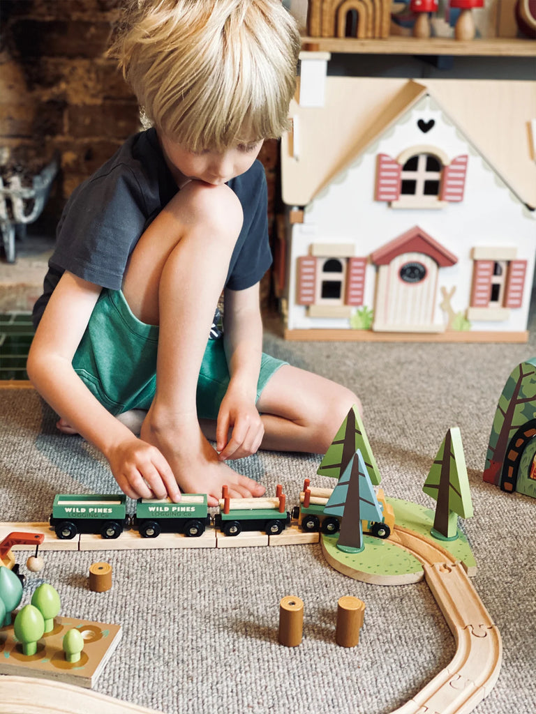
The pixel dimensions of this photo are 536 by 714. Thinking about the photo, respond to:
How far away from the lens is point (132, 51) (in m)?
0.78

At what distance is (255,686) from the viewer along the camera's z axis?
65cm

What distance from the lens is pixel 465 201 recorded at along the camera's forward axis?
1400 mm

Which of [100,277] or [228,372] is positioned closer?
[100,277]

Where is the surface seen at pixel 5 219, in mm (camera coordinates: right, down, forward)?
(-556, -290, 1631)

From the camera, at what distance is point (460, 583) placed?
772 millimetres

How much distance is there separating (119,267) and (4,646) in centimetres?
42

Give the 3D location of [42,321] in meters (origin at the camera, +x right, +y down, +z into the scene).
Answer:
(-0.26, -0.04, 0.89)

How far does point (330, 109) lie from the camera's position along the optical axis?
1386 mm

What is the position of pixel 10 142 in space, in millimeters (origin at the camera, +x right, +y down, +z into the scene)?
(-616, -513, 1840)

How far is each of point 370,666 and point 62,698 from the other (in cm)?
26

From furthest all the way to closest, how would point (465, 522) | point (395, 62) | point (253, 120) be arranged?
1. point (395, 62)
2. point (465, 522)
3. point (253, 120)

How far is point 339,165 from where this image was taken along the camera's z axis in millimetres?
1390

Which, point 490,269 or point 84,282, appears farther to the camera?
point 490,269

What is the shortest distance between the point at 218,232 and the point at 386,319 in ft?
2.19

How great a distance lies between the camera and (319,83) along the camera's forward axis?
136 centimetres

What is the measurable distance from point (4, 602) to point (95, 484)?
30 centimetres

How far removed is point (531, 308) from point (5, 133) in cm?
128

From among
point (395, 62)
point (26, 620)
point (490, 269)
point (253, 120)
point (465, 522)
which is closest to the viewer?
point (26, 620)

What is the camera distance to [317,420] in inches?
39.9

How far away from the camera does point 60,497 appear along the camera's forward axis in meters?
0.82

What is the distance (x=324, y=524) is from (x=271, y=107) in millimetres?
446
